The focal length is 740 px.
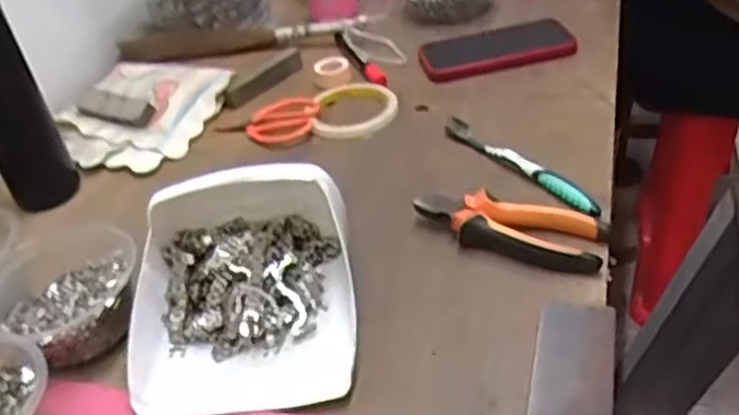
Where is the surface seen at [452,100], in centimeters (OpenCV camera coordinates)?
(8.6, -11.1, 77.1)

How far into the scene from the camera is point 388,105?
2.511ft

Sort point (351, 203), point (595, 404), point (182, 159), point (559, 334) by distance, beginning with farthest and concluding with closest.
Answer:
point (182, 159), point (351, 203), point (559, 334), point (595, 404)

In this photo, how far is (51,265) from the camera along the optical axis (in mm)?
598

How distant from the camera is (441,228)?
0.59m

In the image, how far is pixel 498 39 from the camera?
885mm

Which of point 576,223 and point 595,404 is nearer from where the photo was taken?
point 595,404

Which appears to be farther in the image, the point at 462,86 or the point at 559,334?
the point at 462,86

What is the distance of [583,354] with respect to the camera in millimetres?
476

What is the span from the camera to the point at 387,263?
57.3 centimetres

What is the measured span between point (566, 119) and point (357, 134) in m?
0.20

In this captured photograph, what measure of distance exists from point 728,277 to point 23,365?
0.69m

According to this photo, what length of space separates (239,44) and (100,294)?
499 mm

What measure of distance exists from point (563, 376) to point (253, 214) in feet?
0.88

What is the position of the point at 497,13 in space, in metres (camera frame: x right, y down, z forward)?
(0.159, -0.240, 0.917)

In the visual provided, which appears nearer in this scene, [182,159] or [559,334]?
[559,334]

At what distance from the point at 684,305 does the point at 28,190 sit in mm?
701

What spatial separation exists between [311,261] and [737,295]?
0.52 m

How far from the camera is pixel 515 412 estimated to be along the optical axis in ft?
1.49

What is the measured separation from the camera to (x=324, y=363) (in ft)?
1.61

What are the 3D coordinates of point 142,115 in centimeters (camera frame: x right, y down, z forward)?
(-24.1, -9.7, 78.6)

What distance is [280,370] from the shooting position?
0.50 metres

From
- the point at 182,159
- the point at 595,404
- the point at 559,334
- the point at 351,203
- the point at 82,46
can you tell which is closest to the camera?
the point at 595,404
